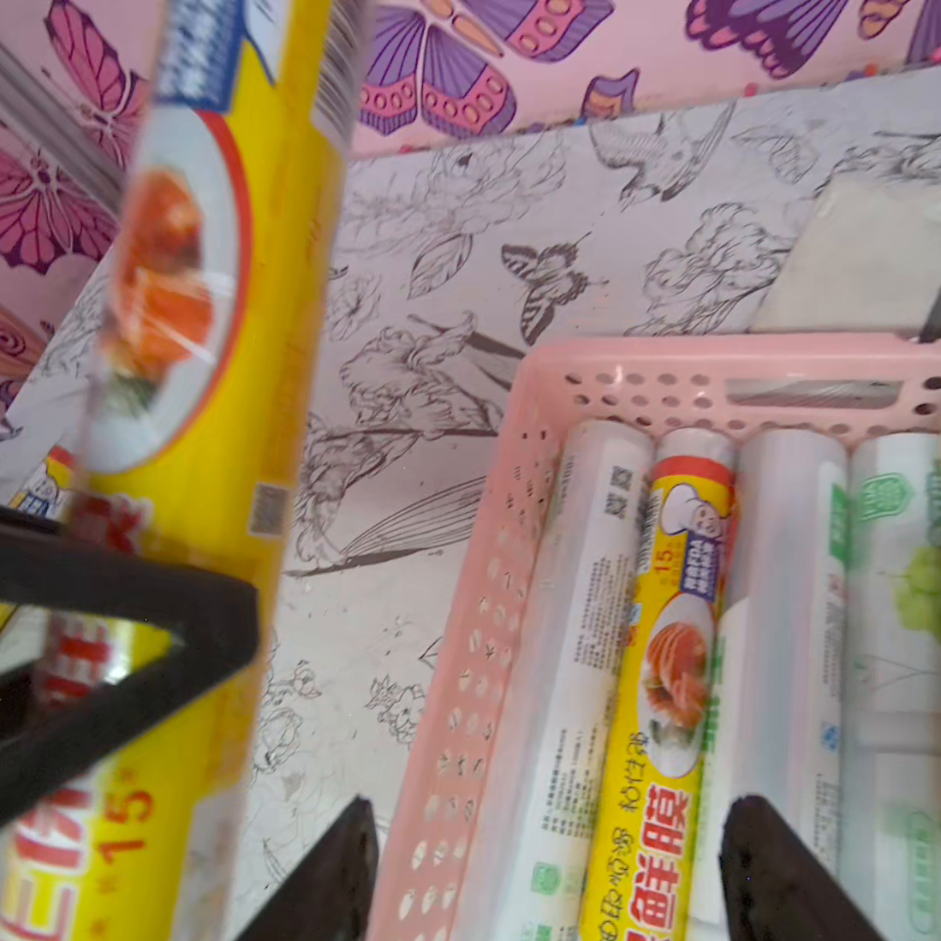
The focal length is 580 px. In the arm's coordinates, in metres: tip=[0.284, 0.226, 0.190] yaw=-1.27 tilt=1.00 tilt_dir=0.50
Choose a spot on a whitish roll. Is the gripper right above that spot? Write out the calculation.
Whitish roll: at (513, 939)
Going straight down, the gripper lands at: (668, 840)
Error right in the image ~ -0.057 m
Error up in the image ~ -0.029 m
Image right, in the arm's axes = (cos(yaw), sin(yaw)) = (cos(-1.27), sin(-1.27)) = (0.296, -0.955)
Image up, in the arm's axes = (-sin(yaw), cos(yaw)) = (0.955, 0.296)
Move = error right * image right + error up * image up = -0.057 * (0.296, -0.955) + (-0.029) * (0.955, 0.296) = (-0.045, 0.046) m
New position = tip + move = (0.284, 0.226) + (-0.045, 0.046) = (0.239, 0.272) m
Distance to move = sqrt((-0.045)**2 + 0.046**2) = 0.064 m
Lined up (within 0.02 m)? 0.064 >= 0.02, so no
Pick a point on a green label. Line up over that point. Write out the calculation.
Green label: at (884, 494)
Going straight down, the gripper lands at: (668, 840)
Error right in the image ~ 0.100 m
Error up in the image ~ 0.116 m
Image right, in the arm's axes = (cos(yaw), sin(yaw)) = (cos(-1.27), sin(-1.27)) = (0.296, -0.955)
Image up, in the arm's axes = (-sin(yaw), cos(yaw)) = (0.955, 0.296)
Move = error right * image right + error up * image up = 0.100 * (0.296, -0.955) + 0.116 * (0.955, 0.296) = (0.140, -0.061) m
New position = tip + move = (0.284, 0.226) + (0.140, -0.061) = (0.424, 0.165) m
Distance to move = sqrt(0.140**2 + (-0.061)**2) = 0.153 m
Lined up already (within 0.02 m)? 0.153 >= 0.02, so no
